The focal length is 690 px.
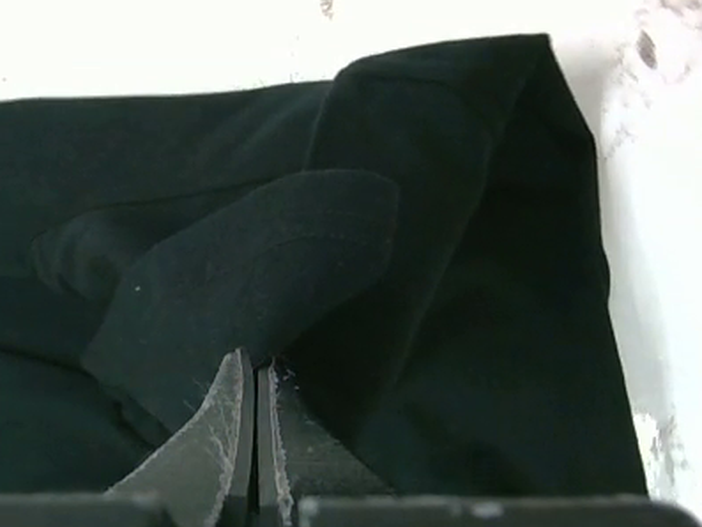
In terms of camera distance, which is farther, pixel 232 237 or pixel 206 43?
pixel 206 43

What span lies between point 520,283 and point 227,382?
0.170 m

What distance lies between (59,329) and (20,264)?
41 mm

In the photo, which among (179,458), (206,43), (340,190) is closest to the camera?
(179,458)

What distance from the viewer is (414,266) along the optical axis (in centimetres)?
19.8

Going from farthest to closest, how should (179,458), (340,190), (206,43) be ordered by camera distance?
1. (206,43)
2. (340,190)
3. (179,458)

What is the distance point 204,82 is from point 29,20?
0.120 m

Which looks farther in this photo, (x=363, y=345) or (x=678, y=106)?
(x=678, y=106)

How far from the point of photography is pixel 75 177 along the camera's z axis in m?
0.325

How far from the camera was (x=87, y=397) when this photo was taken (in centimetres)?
31.7

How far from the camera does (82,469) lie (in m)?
0.307

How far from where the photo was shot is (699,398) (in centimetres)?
25.1

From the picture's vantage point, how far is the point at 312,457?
0.090 meters

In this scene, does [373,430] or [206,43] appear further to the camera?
[206,43]

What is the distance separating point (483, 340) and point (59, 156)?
221 millimetres

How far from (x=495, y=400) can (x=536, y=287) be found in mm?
45

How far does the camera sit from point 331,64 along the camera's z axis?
30.2 cm

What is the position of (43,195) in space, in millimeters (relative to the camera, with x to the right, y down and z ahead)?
(-153, -34, 329)

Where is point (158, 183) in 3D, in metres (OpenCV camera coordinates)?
(-0.088, -0.037, 0.309)

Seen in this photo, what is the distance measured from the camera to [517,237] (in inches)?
10.66

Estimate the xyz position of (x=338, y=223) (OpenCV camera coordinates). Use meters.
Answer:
(-0.003, -0.009, 0.159)

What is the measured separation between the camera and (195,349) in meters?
0.164

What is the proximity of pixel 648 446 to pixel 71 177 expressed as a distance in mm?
272
